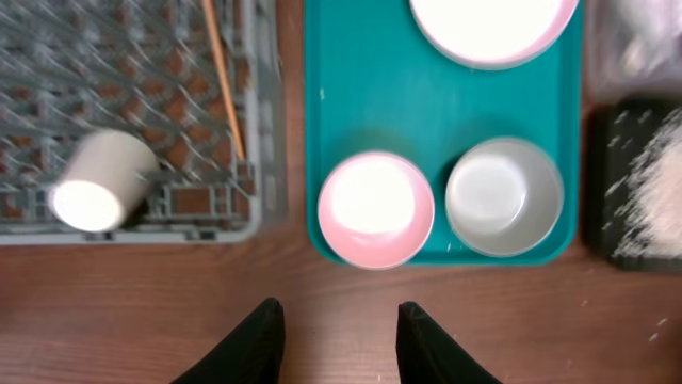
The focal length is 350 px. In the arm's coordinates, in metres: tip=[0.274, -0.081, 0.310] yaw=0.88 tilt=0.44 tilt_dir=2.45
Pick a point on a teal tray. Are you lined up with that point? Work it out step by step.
Teal tray: at (396, 100)
Spot straight below the gripper: (341, 219)
Gap right in the image: about 0.063 m
Gap up in the image: about 0.134 m
Image right, in the arm's axes = (cos(yaw), sin(yaw)) = (cos(0.88), sin(0.88)) = (0.637, 0.771)
Image up, in the arm's axes = (-sin(yaw), cos(yaw)) = (-0.771, 0.637)
Move = gap right * image right + gap up * image up = 0.063 * (0.637, 0.771) + 0.134 * (-0.771, 0.637) = (-0.063, 0.134) m
Goal = tip + move = (0.274, -0.081) + (-0.063, 0.134) = (0.211, 0.053) m
Distance to move = sqrt((-0.063)^2 + 0.134^2) = 0.148 m
Lined up (within 0.02 m)? 0.148 >= 0.02, so no
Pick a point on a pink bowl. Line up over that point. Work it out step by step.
Pink bowl: at (375, 249)
Spot straight below the gripper: (341, 219)
Gap right in the image: about 0.037 m
Gap up in the image: about -0.033 m
Image right, in the arm's axes = (cos(yaw), sin(yaw)) = (cos(0.88), sin(0.88)) = (0.637, 0.771)
Image up, in the arm's axes = (-sin(yaw), cos(yaw)) = (-0.771, 0.637)
Move = gap right * image right + gap up * image up = 0.037 * (0.637, 0.771) + (-0.033) * (-0.771, 0.637) = (0.049, 0.008) m
Goal = tip + move = (0.274, -0.081) + (0.049, 0.008) = (0.323, -0.073) m
Distance to move = sqrt(0.049^2 + 0.008^2) = 0.050 m
Lined up before moving (within 0.02 m)? 0.050 >= 0.02, so no
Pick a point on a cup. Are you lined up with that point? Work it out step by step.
Cup: at (100, 188)
Spot straight below the gripper: (341, 219)
Gap right in the image: about -0.211 m
Gap up in the image: about 0.032 m
Image right, in the arm's axes = (cos(yaw), sin(yaw)) = (cos(0.88), sin(0.88)) = (0.637, 0.771)
Image up, in the arm's axes = (-sin(yaw), cos(yaw)) = (-0.771, 0.637)
Move = gap right * image right + gap up * image up = -0.211 * (0.637, 0.771) + 0.032 * (-0.771, 0.637) = (-0.159, -0.142) m
Goal = tip + move = (0.274, -0.081) + (-0.159, -0.142) = (0.115, -0.223) m
Distance to move = sqrt((-0.159)^2 + (-0.142)^2) = 0.213 m
Lined up (within 0.02 m)? 0.213 >= 0.02, so no
